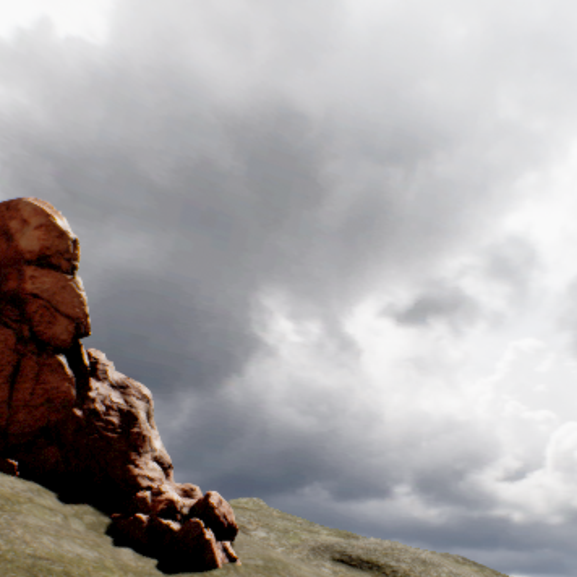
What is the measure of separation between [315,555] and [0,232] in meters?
28.9

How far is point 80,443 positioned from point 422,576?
85.2 feet

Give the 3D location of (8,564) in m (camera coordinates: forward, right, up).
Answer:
(9.22, -4.80, -4.90)

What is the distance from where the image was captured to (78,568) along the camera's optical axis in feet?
32.9

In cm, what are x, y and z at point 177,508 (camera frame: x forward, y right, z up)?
(1400, -296, -610)

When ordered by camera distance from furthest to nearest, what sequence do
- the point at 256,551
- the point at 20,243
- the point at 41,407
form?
the point at 20,243, the point at 41,407, the point at 256,551

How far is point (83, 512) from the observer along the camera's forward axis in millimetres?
13896

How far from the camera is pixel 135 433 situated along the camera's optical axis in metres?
17.1

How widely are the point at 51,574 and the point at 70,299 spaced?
9184mm

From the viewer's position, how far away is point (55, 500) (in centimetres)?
1401

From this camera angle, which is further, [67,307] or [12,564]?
[67,307]

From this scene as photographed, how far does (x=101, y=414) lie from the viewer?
17.3 meters

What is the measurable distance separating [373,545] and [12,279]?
31.5 metres

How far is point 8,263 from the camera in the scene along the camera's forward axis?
16876mm

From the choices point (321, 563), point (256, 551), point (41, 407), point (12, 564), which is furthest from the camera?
point (321, 563)

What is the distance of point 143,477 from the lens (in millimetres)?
15723

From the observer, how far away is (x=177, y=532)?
513 inches

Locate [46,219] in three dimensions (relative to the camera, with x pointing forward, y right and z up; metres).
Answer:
(16.94, -6.83, 1.73)

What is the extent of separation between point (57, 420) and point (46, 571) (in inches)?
283

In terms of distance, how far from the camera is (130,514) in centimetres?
1426

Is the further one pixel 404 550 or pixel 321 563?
pixel 404 550

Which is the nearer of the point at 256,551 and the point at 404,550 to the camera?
the point at 256,551

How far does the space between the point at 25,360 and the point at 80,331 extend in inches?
73.7
